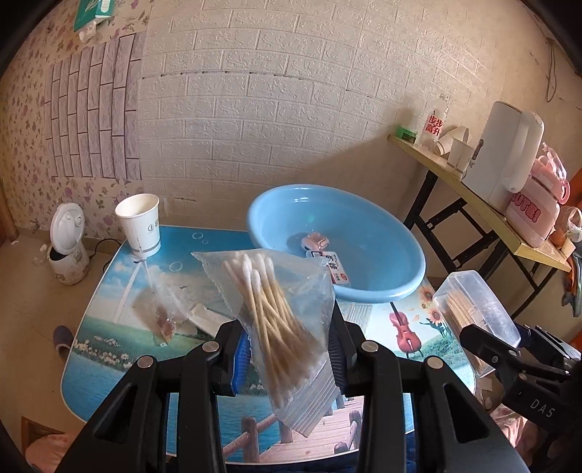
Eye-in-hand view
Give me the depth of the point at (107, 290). I'd say 0.239 m.
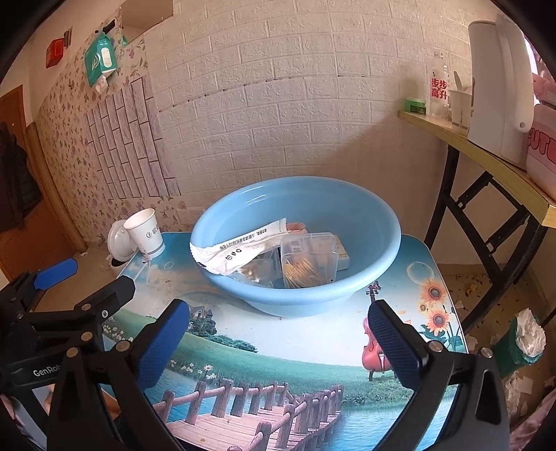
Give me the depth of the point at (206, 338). I'd say 0.230 m.
